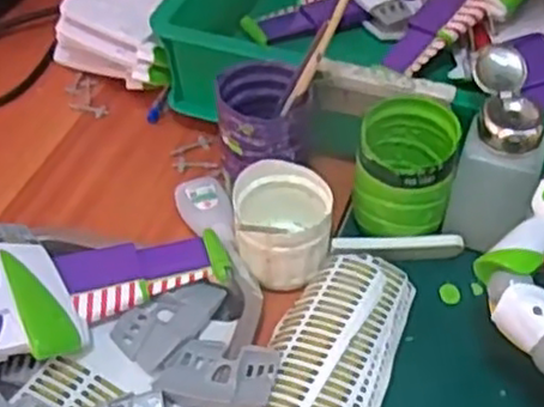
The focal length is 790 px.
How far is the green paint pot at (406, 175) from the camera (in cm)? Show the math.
Edges: (406, 97), (406, 236)
Real size ≈ 9.3 cm
Size in pixels = 236 − 97 = 139 px
Depth = focal length × real size / size in pixels = 790 × 9.3 / 139 = 52.9 cm
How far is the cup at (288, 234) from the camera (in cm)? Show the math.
Edges: (281, 160), (281, 292)
Real size ≈ 8.8 cm
Size in pixels = 292 − 160 = 132 px
Depth = focal length × real size / size in pixels = 790 × 8.8 / 132 = 52.7 cm
